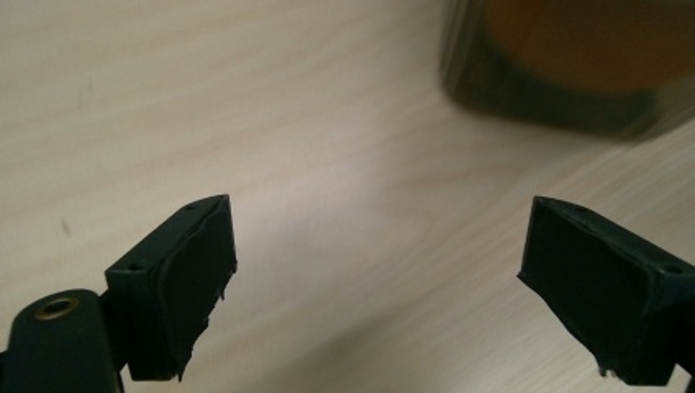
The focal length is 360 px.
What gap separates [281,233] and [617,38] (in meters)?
0.167

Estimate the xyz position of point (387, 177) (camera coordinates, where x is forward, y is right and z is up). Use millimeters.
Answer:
(181, 20, 10)

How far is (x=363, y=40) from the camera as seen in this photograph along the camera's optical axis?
0.735 feet

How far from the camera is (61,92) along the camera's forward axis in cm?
19.9

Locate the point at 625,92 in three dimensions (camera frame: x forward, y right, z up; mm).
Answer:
(170, 134, 50)

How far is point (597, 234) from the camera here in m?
0.072

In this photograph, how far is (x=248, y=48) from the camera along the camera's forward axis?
0.218 metres

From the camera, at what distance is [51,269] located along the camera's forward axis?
15.5 centimetres

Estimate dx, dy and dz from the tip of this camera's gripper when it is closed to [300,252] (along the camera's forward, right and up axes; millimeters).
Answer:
(49, -31, -18)

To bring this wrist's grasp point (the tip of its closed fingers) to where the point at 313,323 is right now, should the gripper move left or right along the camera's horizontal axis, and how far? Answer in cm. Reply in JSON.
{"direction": "left", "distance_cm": 2.4}

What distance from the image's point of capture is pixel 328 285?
0.514 ft

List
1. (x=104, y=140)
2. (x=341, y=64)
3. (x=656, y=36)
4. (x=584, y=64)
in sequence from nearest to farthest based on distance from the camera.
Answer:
(x=656, y=36) < (x=584, y=64) < (x=104, y=140) < (x=341, y=64)

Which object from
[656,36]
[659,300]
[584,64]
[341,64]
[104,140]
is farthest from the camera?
[341,64]

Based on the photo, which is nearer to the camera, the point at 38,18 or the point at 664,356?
the point at 664,356

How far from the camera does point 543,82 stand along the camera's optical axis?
177 mm

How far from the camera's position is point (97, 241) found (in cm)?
16.1

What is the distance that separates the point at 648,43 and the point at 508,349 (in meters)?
0.139

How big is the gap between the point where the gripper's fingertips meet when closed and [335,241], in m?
0.056

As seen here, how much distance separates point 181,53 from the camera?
8.44 inches

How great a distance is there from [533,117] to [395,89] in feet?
0.257

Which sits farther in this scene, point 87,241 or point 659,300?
point 87,241

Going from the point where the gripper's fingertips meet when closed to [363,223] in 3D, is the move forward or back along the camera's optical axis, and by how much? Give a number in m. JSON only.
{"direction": "forward", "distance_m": 0.056}

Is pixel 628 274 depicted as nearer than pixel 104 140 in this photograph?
Yes

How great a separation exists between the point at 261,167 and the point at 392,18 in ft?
0.448

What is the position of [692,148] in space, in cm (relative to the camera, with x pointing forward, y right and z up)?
(19.5, 19.0, 2.7)

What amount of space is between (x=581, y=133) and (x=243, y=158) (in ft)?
0.605

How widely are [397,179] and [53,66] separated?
211 mm
